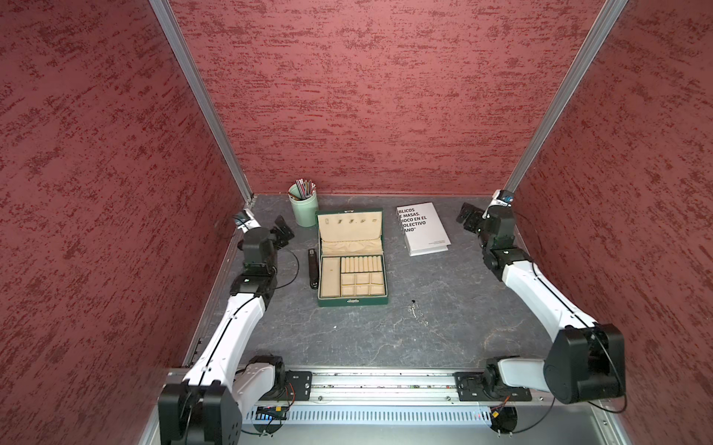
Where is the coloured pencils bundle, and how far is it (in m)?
(306, 188), 1.057 m
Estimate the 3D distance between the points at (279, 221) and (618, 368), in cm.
73.1
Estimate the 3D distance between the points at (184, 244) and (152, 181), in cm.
22.1
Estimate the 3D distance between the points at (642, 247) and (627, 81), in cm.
42.8
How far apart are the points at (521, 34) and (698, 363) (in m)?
0.89
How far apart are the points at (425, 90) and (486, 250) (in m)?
0.57
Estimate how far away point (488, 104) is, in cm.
93.7
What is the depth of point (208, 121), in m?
0.95
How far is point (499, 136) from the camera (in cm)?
103.8
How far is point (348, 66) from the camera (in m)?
0.83
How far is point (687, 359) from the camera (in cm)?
56.4
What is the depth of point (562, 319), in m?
0.45
